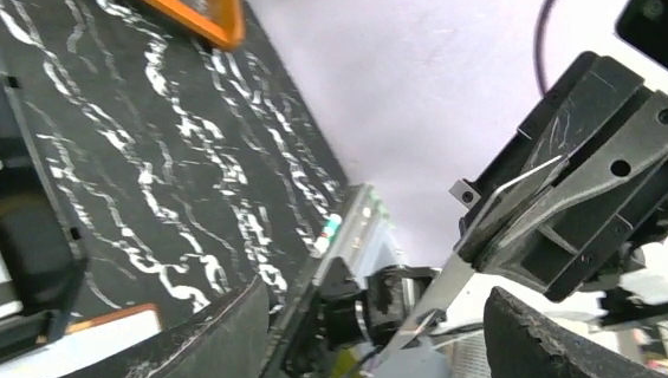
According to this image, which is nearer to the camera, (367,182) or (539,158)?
(539,158)

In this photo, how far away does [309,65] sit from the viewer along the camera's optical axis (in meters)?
0.758

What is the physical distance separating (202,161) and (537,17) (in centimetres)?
44.5

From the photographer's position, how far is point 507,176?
9.50 inches

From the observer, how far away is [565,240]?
0.220 metres

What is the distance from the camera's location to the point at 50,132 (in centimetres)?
39.9

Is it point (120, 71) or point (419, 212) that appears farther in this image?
point (419, 212)

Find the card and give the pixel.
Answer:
(452, 281)

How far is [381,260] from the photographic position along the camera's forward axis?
0.800m

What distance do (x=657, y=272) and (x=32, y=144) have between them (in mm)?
509

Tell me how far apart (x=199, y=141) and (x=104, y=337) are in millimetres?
230

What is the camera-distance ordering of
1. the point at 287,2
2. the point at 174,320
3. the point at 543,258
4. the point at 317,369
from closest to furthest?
1. the point at 543,258
2. the point at 174,320
3. the point at 317,369
4. the point at 287,2

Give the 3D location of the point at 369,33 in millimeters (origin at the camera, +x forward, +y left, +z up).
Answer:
(711, -50, 211)

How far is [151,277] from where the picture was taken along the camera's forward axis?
0.431 meters

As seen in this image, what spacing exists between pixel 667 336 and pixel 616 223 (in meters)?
0.643

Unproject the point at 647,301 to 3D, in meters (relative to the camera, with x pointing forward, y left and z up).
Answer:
(0.519, -0.342, -0.122)

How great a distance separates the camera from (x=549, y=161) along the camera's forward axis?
0.199 m

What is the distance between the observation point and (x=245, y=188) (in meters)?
0.573
